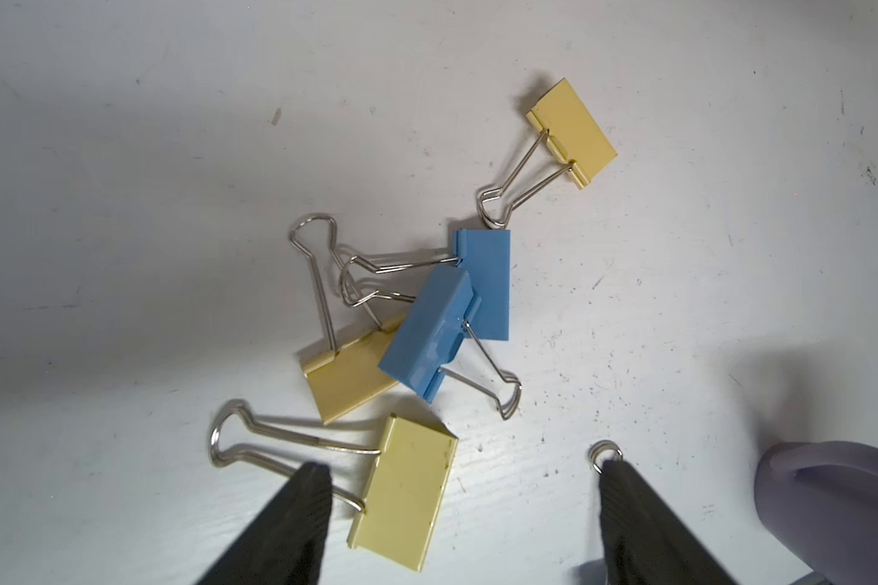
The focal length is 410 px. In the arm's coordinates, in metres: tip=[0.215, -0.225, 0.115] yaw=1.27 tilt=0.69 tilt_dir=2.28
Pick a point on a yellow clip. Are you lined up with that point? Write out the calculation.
Yellow clip: at (394, 523)
Going straight down, the gripper lands at: (383, 390)
Gap right in the picture ~ 0.006 m
Gap up in the picture ~ -0.052 m
Picture right, in the arm's axes = (cos(yaw), sin(yaw)) = (cos(1.27), sin(1.27)) = (0.296, 0.955)
Picture up, in the arm's axes = (-sin(yaw), cos(yaw)) = (-0.955, 0.296)
Move = gap right * picture right + gap up * picture up = 0.006 * (0.296, 0.955) + (-0.052) * (-0.955, 0.296) = (0.051, -0.010) m
New position = tip + move = (0.215, -0.225) + (0.051, -0.010) = (0.266, -0.235) m
Length of the move = sqrt(0.051**2 + (-0.010)**2) = 0.052 m
Lined up (within 0.02 m)? 0.052 >= 0.02, so no
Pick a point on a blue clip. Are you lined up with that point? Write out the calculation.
Blue clip: at (480, 245)
Going straight down, the gripper lands at: (383, 390)
Gap right in the picture ~ 0.047 m
Gap up in the picture ~ 0.060 m
Picture right, in the arm's axes = (cos(yaw), sin(yaw)) = (cos(1.27), sin(1.27)) = (0.296, 0.955)
Picture up, in the arm's axes = (-sin(yaw), cos(yaw)) = (-0.955, 0.296)
Move = gap right * picture right + gap up * picture up = 0.047 * (0.296, 0.955) + 0.060 * (-0.955, 0.296) = (-0.043, 0.063) m
New position = tip + move = (0.215, -0.225) + (-0.043, 0.063) = (0.172, -0.162) m
Length of the move = sqrt((-0.043)**2 + 0.063**2) = 0.076 m
Lined up (within 0.02 m)? 0.076 >= 0.02, so no
